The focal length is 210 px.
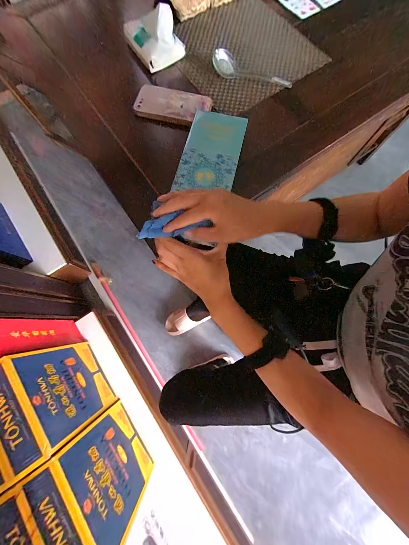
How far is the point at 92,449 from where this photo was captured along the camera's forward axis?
1.709 feet

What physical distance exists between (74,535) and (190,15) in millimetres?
1122

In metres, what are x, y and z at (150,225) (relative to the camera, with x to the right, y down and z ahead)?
(-0.078, -0.068, 0.302)

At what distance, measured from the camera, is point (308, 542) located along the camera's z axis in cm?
77.3

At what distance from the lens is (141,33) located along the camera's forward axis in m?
0.425

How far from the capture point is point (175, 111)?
401 millimetres

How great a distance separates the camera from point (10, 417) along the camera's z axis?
17.56 inches

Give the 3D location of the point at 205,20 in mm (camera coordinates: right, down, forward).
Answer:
(3, -600, 491)

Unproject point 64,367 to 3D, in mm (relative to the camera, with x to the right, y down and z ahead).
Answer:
(-408, 274, 612)

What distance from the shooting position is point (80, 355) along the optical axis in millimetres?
705

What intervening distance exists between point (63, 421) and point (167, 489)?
0.418 m

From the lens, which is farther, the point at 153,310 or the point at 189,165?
the point at 153,310

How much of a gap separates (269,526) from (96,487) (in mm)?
749

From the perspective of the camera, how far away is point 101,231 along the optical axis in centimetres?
112.1

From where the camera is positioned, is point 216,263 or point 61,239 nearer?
point 216,263

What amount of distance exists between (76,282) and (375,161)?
1567 mm

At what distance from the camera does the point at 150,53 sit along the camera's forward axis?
419mm

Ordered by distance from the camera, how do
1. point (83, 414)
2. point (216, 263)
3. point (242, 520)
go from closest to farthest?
point (216, 263)
point (83, 414)
point (242, 520)

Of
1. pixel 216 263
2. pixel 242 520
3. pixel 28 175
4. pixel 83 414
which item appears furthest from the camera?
pixel 28 175

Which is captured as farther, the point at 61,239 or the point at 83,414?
the point at 61,239

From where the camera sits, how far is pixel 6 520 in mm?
411

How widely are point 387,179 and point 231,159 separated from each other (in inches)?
48.53

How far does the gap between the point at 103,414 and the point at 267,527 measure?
30.52 inches
